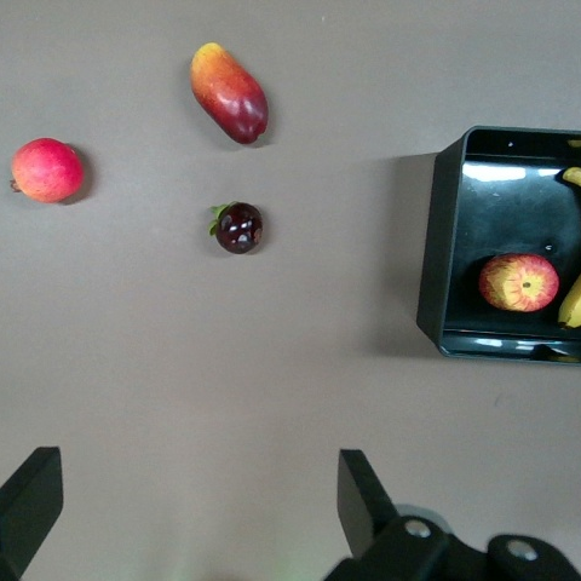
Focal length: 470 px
<question>I need the image direction: is the apple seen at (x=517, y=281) up or down from the pinkish-red round fruit seen at (x=46, y=166) in this shot?</question>
<answer>down</answer>
<question>The gripper's maximum opening is 4 cm. Is the pinkish-red round fruit seen at (x=46, y=166) narrow enough to go between the fingers?</question>
<answer>no</answer>
<question>Looking through the camera, how would the apple seen at (x=517, y=281) have to move, left/right, up/down and forward/back, to end up at the small dark fruit seen at (x=237, y=224)? Measure in centimeters. Positive means right and down and forward.</question>
<answer>[-31.2, -6.7, +2.7]</answer>
<question>With the small dark fruit seen at (x=237, y=224) as the goal, is the required motion of the pinkish-red round fruit seen at (x=46, y=166) to the left or to the right in the image?</question>
<answer>right</answer>
